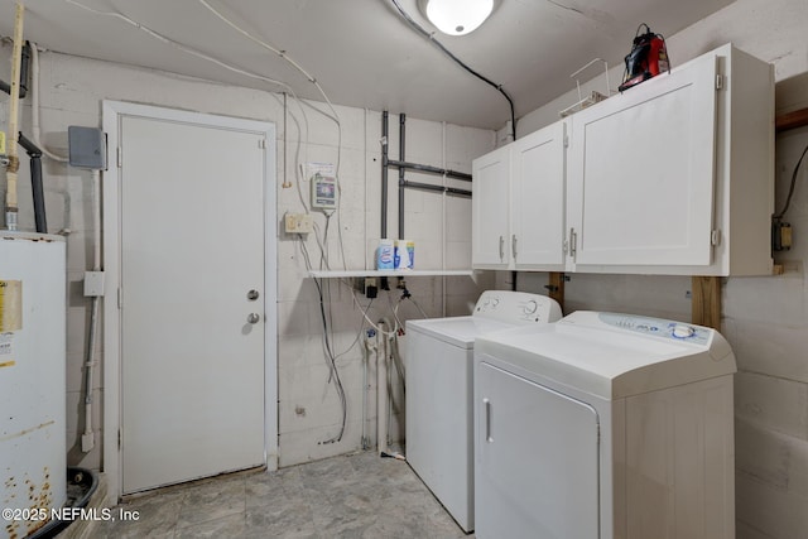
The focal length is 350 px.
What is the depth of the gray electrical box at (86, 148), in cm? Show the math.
Edges: (87, 126), (87, 169)
Physical span ≈ 22.2 cm
Apparent span = 169 - 126 = 43 px
Depth = focal length × physical span / apparent span = 350 × 22.2 / 43 = 180.7 cm
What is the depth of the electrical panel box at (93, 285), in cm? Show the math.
Edges: (93, 270), (93, 297)
Physical span ≈ 14.1 cm
Apparent span = 297 - 270 = 27 px
Depth = focal length × physical span / apparent span = 350 × 14.1 / 27 = 182.8 cm
